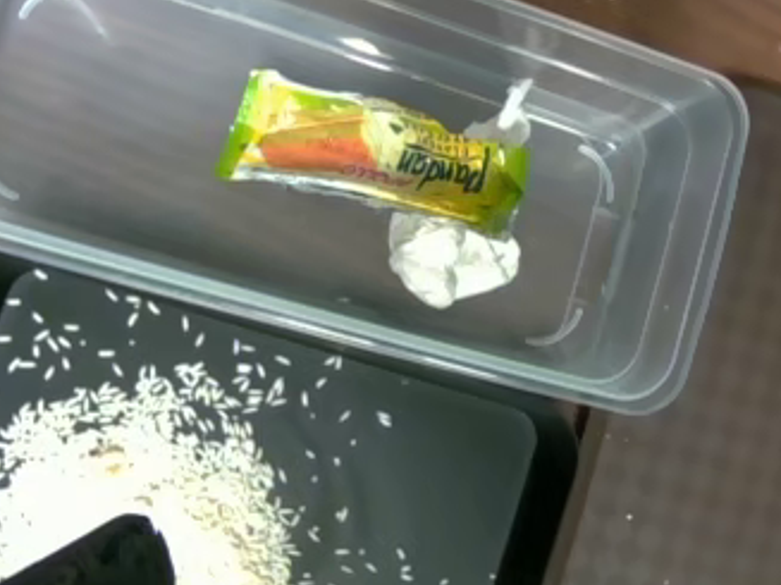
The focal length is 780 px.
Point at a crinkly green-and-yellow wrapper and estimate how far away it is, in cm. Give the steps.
Position in the image: (323, 142)
Endpoints: (237, 122), (524, 182)
Size in the image = √((524 - 237)² + (182 - 122)²) = 293 px
Physical size ≈ 13.1 cm
Depth = focal length · physical size / size in the image = 780 · 13.1 / 293 = 34.9 cm
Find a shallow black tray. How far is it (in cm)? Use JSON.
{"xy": [452, 483], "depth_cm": 37.2}
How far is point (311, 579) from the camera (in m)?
0.36
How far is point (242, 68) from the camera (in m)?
0.36
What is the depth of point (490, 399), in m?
0.38
